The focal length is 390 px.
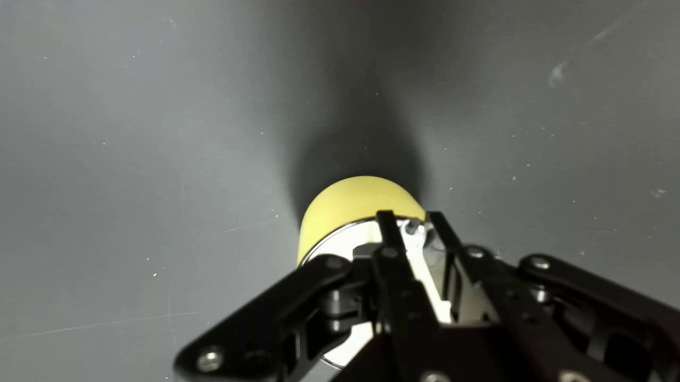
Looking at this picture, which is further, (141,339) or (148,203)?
(141,339)

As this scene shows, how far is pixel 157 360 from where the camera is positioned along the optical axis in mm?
308

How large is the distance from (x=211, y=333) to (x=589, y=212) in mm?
297

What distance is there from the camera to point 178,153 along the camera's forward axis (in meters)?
0.252

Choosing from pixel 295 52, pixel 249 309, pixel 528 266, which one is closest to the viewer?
pixel 249 309

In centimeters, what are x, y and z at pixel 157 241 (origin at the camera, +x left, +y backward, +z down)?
(12.9, -27.2, 3.4)

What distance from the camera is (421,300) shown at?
0.096m

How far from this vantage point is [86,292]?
28.1cm

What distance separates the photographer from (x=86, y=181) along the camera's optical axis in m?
0.253

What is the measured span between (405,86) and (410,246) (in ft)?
0.391

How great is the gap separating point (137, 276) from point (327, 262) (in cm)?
21.9

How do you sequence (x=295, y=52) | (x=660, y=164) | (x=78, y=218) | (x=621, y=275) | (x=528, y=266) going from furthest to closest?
(x=621, y=275) > (x=660, y=164) > (x=78, y=218) > (x=295, y=52) > (x=528, y=266)

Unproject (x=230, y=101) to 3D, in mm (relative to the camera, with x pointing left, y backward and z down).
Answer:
(70, -243, -57)

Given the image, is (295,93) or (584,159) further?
(584,159)

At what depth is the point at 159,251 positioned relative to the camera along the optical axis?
275 millimetres

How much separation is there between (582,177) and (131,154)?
0.311 meters

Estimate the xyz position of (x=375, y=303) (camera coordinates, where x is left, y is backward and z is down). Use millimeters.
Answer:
(-10, -119, 34)

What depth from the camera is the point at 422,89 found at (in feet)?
0.823

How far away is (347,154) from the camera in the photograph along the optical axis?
0.859ft

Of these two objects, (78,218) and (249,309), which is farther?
(78,218)

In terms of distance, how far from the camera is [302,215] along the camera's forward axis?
0.275 metres

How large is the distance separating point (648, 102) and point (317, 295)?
0.929 feet

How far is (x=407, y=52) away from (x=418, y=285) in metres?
0.180
